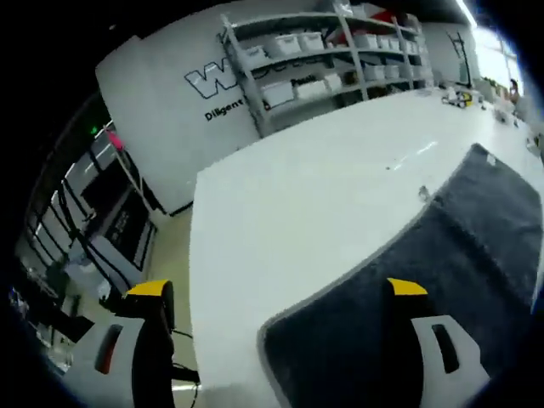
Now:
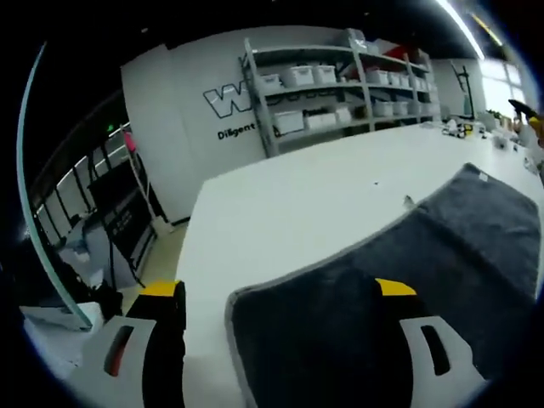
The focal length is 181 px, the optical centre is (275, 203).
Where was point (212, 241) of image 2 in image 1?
[222, 252]
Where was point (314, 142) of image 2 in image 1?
[307, 113]
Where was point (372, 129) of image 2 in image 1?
[365, 96]
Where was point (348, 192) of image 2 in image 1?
[360, 180]
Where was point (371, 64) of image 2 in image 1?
[357, 27]
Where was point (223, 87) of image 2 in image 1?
[205, 66]
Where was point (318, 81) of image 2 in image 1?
[304, 48]
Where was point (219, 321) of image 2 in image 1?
[251, 346]
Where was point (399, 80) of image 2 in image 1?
[389, 43]
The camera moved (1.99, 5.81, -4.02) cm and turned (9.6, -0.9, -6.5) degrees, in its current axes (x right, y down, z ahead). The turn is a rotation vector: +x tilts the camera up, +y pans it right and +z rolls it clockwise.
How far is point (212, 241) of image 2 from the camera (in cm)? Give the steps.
Match in image 1: (222, 252)
Lens distortion: small
With the camera's turn undone = (222, 252) rotated by (-9.6, 0.9, 6.5) degrees = (215, 279)
Shift in y = 279 - 241 = 38 px
Pixels from centre = 279 - 203 = 76 px
Depth = (focal length × move down - pixels from centre × move ahead) / shift = (181 × 5.81 - 76 × (-4.02)) / 38 = (1051.61 - (-305.52)) / 38 = 1357.13 / 38 = 35.7 cm
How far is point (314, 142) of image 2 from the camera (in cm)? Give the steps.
Match in image 1: (307, 113)
Lens distortion: too large to triangulate
Depth by eye ≈ 261.0 cm
